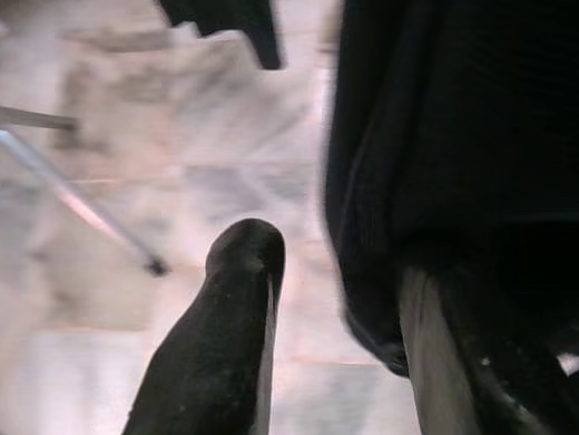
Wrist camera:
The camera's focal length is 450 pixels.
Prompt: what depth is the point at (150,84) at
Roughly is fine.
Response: 965 millimetres

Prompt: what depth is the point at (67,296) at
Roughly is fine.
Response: 832 millimetres

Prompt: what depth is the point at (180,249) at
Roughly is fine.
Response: 810 millimetres

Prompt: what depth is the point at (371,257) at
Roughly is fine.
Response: 93 millimetres

